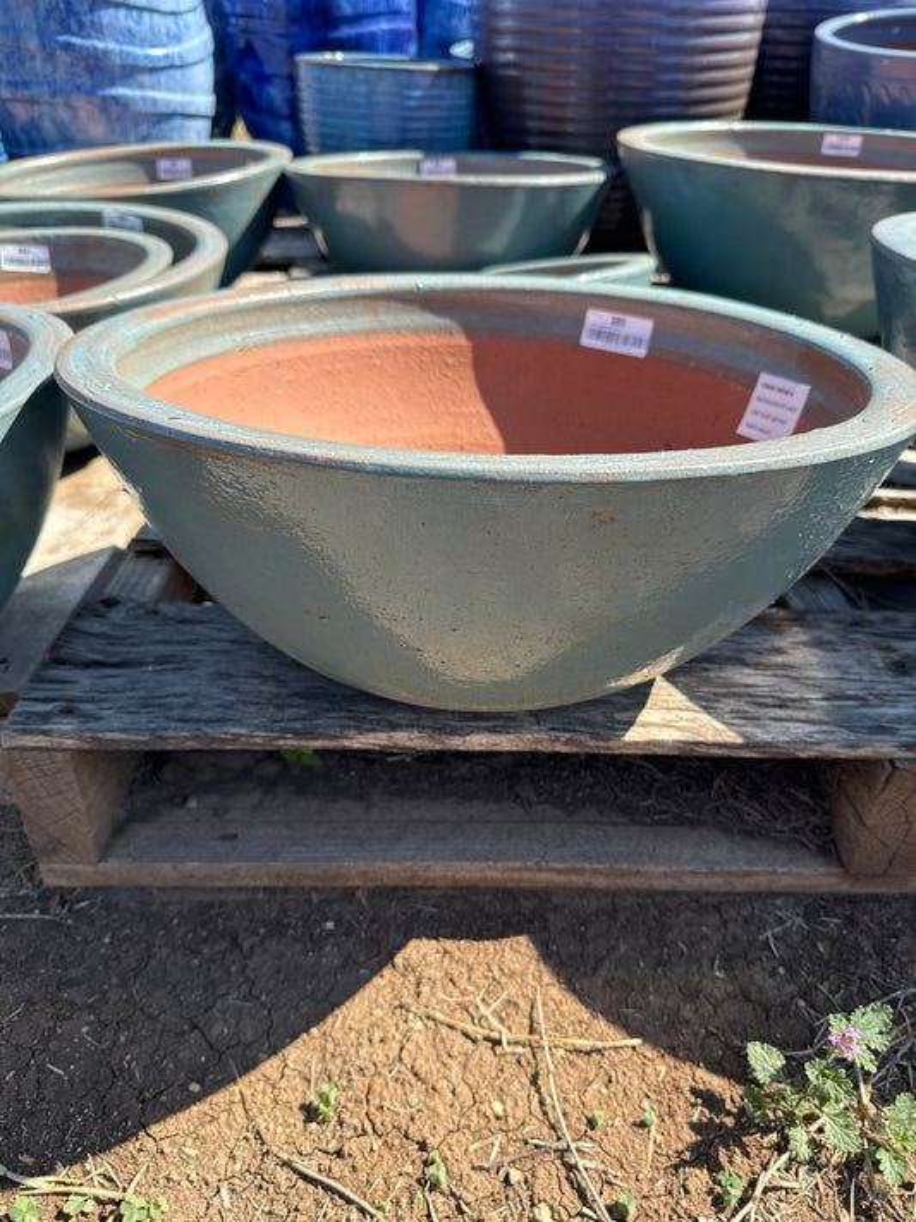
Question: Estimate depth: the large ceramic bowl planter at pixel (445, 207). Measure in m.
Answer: about 1.71 m

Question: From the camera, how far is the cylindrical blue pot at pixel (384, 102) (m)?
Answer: about 2.06 m

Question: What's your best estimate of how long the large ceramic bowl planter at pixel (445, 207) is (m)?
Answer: about 0.39 m

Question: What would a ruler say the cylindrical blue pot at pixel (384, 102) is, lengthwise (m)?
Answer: about 0.26 m

